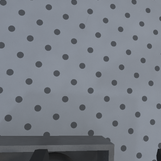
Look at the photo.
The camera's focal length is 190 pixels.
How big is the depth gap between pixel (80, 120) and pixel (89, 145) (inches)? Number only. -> 1.8
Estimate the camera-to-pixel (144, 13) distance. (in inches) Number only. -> 8.3
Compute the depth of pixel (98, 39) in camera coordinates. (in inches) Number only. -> 7.9
